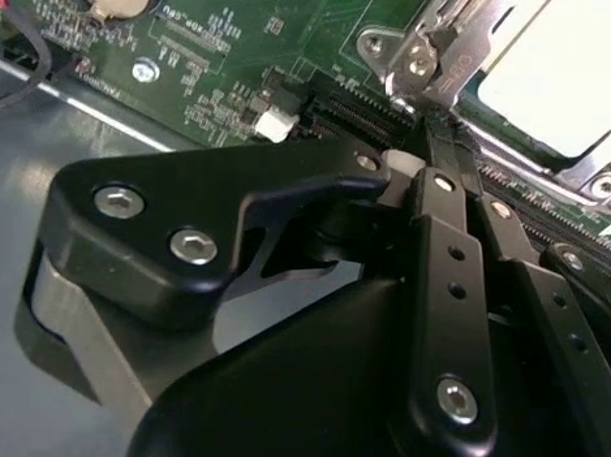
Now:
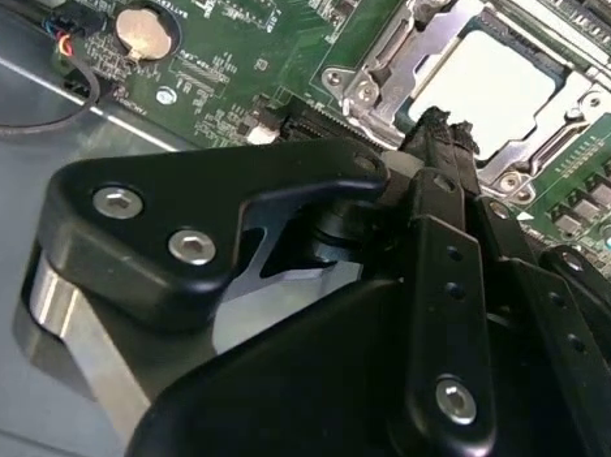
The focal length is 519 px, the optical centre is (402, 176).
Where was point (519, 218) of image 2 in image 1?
[605, 231]
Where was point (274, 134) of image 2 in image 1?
[292, 121]
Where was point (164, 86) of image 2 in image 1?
[143, 57]
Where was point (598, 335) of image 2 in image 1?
on the gripper
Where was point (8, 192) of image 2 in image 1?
out of view
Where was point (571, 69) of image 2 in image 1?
out of view
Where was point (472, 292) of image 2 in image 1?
on the gripper
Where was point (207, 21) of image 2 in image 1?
out of view
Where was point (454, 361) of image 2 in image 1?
on the gripper
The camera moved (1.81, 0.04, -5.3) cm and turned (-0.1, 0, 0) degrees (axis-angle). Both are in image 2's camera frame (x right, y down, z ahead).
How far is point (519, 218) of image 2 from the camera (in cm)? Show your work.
In image 1: (605, 231)
Lens distortion: small
Corrected for the turn = (605, 231) rotated by (0.1, 0, 0) degrees = (605, 230)
Shift in x = 605 - 519 = 86 px
Pixels from centre = 605 - 402 = 203 px
Depth = (focal length × move right - pixels from centre × move ahead) / shift = (519 × 1.81 - 203 × (-5.3)) / 86 = (939.39 - (-1075.9)) / 86 = 2015.29 / 86 = 23.4 cm
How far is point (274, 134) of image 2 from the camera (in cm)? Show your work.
In image 1: (292, 121)
Lens distortion: small
Corrected for the turn = (292, 121) rotated by (0.1, 0, 0) degrees = (292, 120)
Shift in x = 292 - 274 = 18 px
Pixels from centre = 292 - 402 = -110 px
Depth = (focal length × move right - pixels from centre × move ahead) / shift = (519 × 1.81 - (-110) × (-5.3)) / 18 = (939.39 - 583) / 18 = 356.39 / 18 = 19.8 cm
